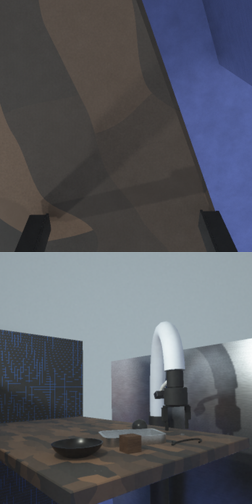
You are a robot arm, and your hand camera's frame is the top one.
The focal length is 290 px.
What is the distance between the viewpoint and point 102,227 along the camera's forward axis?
144 mm

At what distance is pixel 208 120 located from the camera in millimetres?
1070

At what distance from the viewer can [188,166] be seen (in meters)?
0.131

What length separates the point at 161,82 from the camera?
0.115 meters

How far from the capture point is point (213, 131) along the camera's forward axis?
3.573 ft

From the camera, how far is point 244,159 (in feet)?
3.754

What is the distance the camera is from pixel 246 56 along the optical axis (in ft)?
2.331

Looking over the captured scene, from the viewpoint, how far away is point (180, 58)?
3.196 feet

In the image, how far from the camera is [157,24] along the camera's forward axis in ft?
3.048
